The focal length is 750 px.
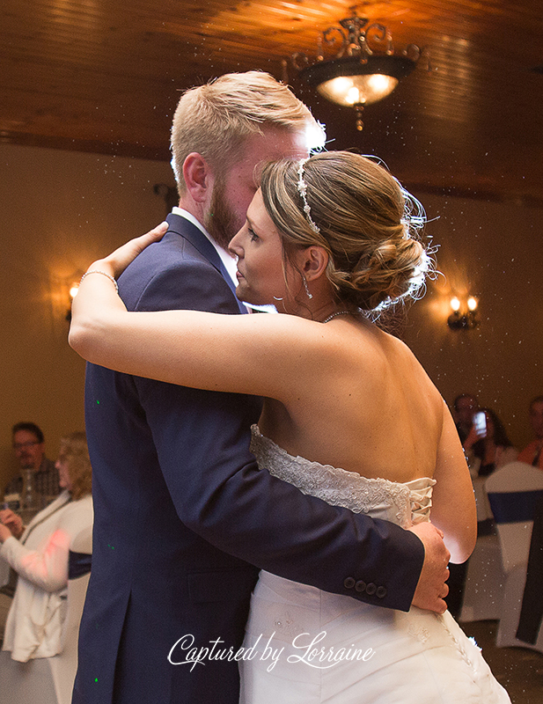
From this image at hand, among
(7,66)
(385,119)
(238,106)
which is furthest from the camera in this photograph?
(385,119)

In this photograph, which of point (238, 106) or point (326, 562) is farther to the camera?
point (238, 106)

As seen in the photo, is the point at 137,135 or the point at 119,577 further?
the point at 137,135

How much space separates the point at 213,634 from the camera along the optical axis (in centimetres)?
127

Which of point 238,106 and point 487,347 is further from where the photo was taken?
point 487,347

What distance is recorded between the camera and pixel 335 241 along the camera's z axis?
1.21m

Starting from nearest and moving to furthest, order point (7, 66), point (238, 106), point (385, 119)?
point (238, 106)
point (7, 66)
point (385, 119)

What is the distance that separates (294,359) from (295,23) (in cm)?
201

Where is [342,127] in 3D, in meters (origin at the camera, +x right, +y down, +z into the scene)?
(0.27, -0.86, 2.87)

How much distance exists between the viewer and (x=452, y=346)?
3109mm

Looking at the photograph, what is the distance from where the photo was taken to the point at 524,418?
3.21m

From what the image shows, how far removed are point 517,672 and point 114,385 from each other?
268cm

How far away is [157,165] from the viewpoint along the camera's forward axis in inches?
104

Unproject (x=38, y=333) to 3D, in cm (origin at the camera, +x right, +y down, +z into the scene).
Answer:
(-77, -6, 248)

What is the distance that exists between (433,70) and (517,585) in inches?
84.1

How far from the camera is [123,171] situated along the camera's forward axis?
8.52ft

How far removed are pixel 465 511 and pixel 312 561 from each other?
1.53ft

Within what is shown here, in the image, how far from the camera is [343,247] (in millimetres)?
1208

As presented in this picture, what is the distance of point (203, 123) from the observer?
150 cm

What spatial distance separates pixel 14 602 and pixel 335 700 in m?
1.62

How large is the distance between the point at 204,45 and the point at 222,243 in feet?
4.77

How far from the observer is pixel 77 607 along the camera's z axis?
8.24 ft

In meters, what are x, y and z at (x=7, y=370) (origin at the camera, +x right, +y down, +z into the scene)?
(-0.86, 0.06, 2.46)
